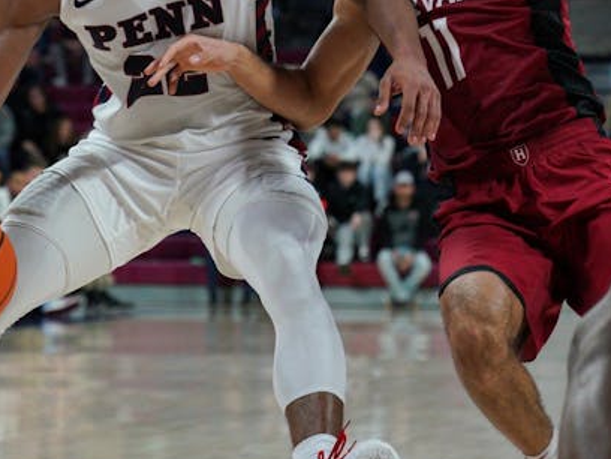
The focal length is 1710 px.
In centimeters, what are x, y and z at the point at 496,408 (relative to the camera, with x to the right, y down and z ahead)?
(46, 43, 415)

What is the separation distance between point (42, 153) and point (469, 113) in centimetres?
1219

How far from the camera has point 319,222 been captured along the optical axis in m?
4.34

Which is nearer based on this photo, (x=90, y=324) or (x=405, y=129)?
(x=405, y=129)

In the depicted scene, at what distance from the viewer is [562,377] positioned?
979 centimetres

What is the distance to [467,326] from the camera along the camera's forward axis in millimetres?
4020

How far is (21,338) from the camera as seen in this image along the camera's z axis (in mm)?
12814

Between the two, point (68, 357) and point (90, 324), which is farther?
point (90, 324)

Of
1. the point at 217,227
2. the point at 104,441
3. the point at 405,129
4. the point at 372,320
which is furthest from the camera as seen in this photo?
the point at 372,320

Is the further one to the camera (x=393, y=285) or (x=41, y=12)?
(x=393, y=285)

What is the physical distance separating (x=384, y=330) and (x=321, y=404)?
906 centimetres

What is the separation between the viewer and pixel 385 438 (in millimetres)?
6902

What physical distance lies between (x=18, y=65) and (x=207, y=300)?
1242 centimetres

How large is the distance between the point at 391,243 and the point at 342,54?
1092cm

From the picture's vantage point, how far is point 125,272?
1732 cm

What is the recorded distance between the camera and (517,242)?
4.22m

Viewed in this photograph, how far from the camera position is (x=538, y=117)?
432cm

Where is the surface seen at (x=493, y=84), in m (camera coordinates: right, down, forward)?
(0.48, -0.37, 4.34)

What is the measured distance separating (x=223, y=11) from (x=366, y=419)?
3.38 meters

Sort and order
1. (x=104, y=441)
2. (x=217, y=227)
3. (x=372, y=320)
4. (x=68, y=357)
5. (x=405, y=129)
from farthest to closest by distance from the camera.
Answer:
1. (x=372, y=320)
2. (x=68, y=357)
3. (x=104, y=441)
4. (x=217, y=227)
5. (x=405, y=129)

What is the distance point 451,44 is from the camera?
14.4 feet

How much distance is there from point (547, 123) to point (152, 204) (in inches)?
41.2

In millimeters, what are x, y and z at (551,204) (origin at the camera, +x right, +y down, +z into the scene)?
(609, -61, 4217)
